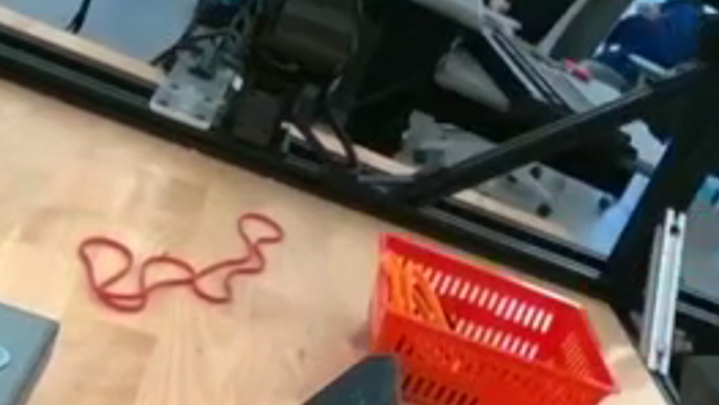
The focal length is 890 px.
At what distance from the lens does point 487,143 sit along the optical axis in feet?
3.717

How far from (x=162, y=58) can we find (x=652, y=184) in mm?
481

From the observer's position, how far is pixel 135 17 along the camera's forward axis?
126.0 cm

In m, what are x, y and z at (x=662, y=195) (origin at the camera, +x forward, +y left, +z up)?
(0.768, -0.272, 0.006)

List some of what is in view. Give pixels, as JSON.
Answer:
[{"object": "red bin", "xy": [482, 340]}, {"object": "red band", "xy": [168, 269]}]

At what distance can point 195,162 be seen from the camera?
71.9cm

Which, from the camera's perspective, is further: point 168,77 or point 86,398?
point 168,77

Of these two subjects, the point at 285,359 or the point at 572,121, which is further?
the point at 572,121

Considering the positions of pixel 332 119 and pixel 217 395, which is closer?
pixel 217 395

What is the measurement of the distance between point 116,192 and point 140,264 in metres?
0.090

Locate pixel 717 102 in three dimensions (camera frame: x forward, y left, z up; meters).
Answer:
(0.735, -0.309, 0.086)

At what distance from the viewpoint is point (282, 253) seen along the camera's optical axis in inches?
25.05

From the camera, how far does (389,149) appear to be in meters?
1.180

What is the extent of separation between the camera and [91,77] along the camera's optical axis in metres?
0.756

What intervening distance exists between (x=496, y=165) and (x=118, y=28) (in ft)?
2.352

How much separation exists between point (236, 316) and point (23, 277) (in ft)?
0.385

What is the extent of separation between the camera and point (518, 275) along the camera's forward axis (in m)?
0.782

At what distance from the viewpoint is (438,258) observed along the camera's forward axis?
1.931 feet
